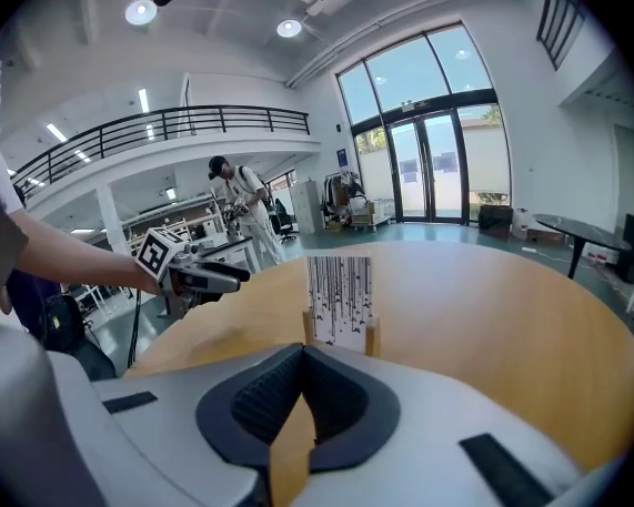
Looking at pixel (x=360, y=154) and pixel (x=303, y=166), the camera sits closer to pixel (x=360, y=154).
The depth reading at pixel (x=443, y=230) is 2.85 meters.
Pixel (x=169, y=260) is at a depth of 0.23 meters.
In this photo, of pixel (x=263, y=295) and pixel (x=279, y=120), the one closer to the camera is pixel (x=263, y=295).
